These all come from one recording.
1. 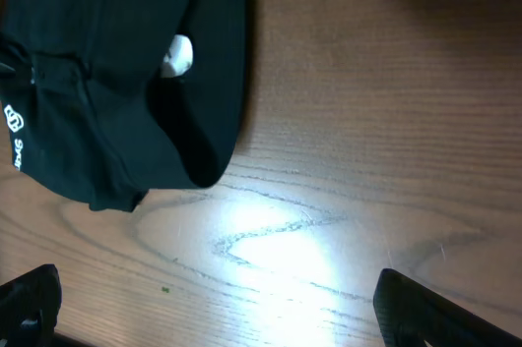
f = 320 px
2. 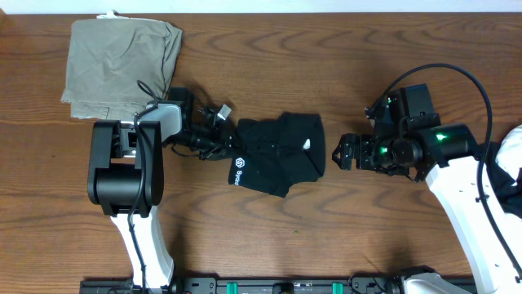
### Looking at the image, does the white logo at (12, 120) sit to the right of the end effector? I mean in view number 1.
nope

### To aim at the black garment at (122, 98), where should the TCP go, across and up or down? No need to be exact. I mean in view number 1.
left by 76 millimetres; up by 22 millimetres

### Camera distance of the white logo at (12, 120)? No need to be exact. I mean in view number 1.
about 290 millimetres

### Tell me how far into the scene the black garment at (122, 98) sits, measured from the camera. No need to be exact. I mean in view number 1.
about 250 millimetres

